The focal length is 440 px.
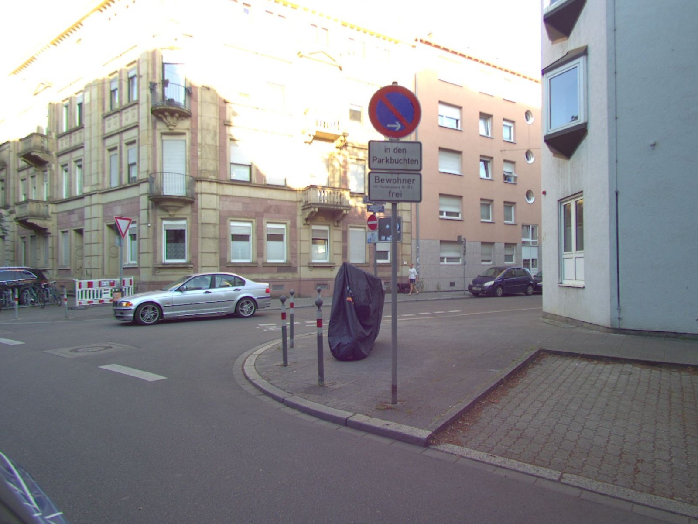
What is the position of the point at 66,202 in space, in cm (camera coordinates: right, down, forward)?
(-1519, -310, 2393)

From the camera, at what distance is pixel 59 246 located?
24522mm

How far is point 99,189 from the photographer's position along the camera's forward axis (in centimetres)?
2157

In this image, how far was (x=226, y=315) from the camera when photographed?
1306cm

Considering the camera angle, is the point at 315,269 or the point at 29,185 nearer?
the point at 315,269

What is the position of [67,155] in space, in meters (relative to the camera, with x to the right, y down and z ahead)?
(-15.15, -5.56, 23.99)

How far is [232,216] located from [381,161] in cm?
1594

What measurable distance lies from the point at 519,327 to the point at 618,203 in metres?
3.25

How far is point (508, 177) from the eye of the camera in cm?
2990

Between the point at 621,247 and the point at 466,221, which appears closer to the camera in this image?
the point at 621,247

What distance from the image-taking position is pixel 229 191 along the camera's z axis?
769 inches

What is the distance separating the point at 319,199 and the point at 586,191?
1304 centimetres

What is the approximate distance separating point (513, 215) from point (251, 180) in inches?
720

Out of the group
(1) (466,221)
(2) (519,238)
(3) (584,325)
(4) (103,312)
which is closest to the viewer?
(3) (584,325)

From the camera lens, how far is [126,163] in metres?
20.4

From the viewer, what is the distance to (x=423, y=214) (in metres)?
25.1

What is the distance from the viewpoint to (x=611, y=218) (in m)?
8.49

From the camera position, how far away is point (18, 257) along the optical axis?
2837 cm

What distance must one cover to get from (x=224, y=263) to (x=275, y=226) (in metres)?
2.94

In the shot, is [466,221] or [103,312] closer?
[103,312]

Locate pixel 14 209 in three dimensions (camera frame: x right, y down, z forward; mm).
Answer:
(-21367, -3227, 28552)

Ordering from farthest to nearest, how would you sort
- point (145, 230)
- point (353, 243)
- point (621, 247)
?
point (353, 243), point (145, 230), point (621, 247)

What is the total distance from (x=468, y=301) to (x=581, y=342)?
13705 millimetres
